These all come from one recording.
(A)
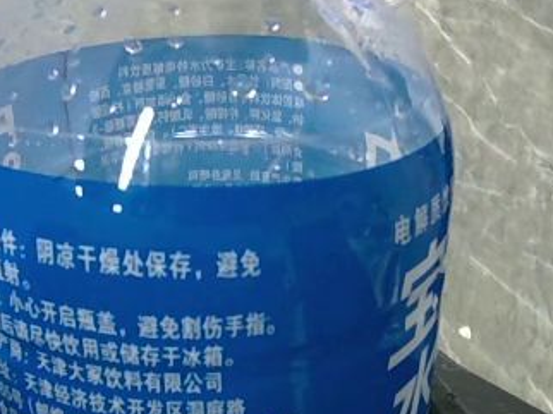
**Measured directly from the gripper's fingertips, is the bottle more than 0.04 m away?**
yep

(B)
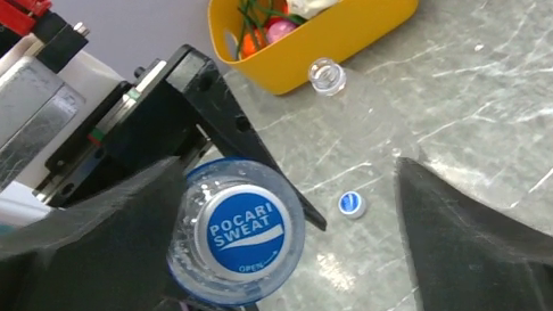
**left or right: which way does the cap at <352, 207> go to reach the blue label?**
left

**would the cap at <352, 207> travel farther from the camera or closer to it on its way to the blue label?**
closer

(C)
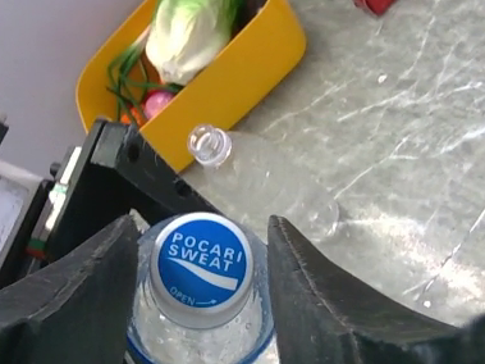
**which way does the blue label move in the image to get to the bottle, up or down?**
down

